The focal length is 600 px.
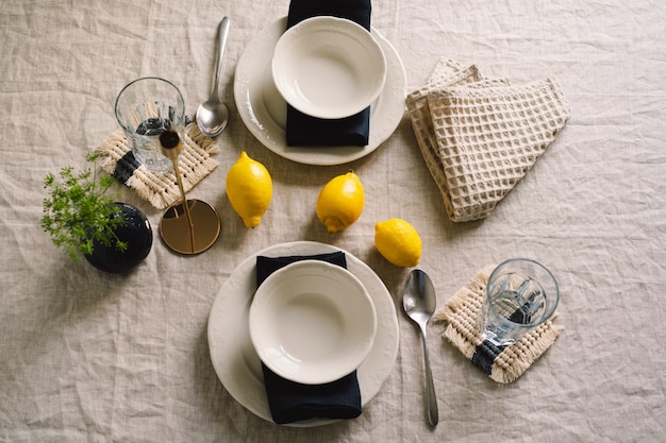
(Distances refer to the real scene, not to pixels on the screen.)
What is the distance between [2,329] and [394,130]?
745mm

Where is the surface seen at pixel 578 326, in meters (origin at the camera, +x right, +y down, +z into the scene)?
(0.42, 0.18, 1.04)

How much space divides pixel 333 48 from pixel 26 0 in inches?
24.7

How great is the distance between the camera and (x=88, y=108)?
3.68 feet

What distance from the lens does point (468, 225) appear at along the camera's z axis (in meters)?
1.09

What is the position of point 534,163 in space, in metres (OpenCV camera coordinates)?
(0.38, -0.11, 1.13)

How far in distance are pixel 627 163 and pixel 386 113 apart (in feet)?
1.58

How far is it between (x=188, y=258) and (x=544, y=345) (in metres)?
0.62

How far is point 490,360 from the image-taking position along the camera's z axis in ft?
3.26

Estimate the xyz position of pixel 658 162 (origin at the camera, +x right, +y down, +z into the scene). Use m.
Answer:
(0.63, -0.12, 1.17)

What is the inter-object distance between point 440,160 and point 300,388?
0.49 m

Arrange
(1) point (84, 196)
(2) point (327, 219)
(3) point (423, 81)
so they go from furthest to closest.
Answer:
(3) point (423, 81)
(2) point (327, 219)
(1) point (84, 196)

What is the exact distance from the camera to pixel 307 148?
1090mm

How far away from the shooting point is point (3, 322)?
3.21ft

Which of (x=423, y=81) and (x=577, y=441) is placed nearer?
(x=577, y=441)

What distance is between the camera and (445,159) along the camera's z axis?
1090 millimetres

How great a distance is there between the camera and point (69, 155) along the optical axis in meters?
1.09

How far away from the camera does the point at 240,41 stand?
120 cm

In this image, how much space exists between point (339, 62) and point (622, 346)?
717 mm

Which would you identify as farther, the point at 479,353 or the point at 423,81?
the point at 423,81

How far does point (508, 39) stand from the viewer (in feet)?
4.11

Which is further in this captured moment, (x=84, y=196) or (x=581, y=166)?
(x=581, y=166)

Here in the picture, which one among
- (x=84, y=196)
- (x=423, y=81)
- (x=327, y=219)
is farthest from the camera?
(x=423, y=81)
